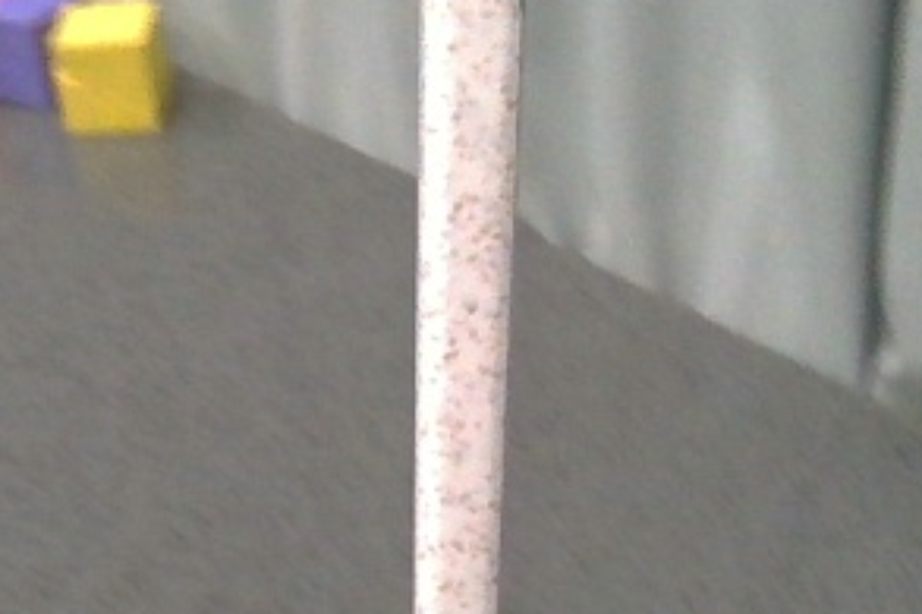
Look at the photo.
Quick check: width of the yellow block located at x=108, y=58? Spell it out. three inches
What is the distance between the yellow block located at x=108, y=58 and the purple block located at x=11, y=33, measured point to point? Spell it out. three inches
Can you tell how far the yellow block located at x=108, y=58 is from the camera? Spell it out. thirty-one inches
